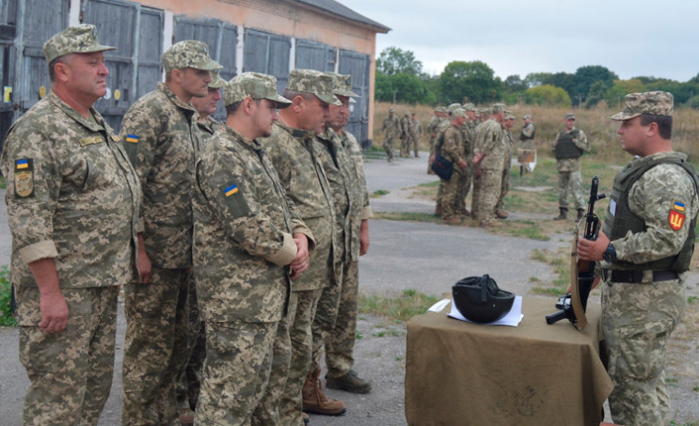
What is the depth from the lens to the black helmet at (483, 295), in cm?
409.8
